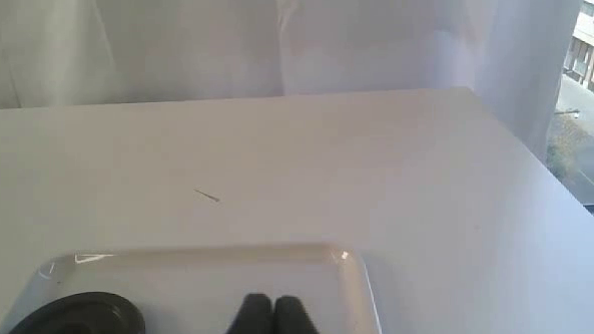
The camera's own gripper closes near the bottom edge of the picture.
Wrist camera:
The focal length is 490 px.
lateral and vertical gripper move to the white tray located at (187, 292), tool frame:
0.060 meters to the left and 0.126 meters down
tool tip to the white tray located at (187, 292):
0.261 meters
